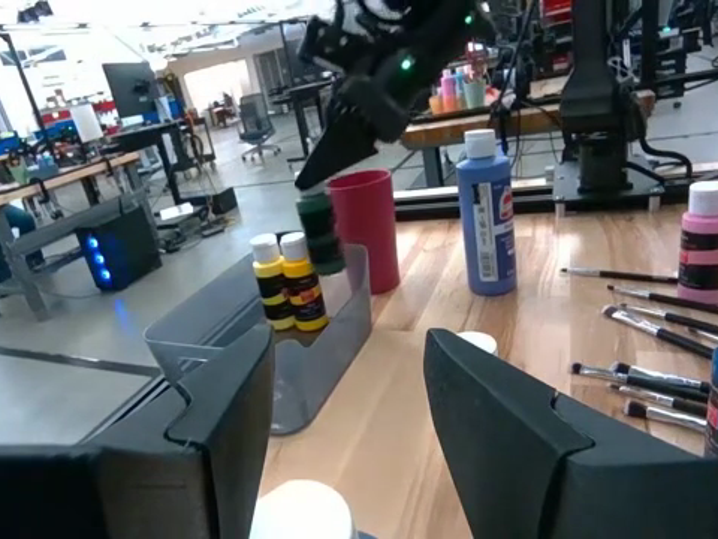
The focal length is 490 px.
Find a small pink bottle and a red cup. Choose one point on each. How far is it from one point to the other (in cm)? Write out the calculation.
Small pink bottle: pixel (711, 217), depth: about 37.6 cm
Red cup: pixel (361, 189), depth: about 50.8 cm
Gap across the image: about 26.4 cm
Depth gap = 50.8 - 37.6 = 13.2 cm
Total distance = sqrt(gap across the image^2 + depth gap^2) = sqrt(26.4^2 + 13.2^2) = 29.5 cm
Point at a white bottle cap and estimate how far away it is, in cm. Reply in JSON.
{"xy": [480, 136], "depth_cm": 45.8}
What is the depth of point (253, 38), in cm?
522.8
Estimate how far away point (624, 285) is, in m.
0.461
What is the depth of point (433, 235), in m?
0.706
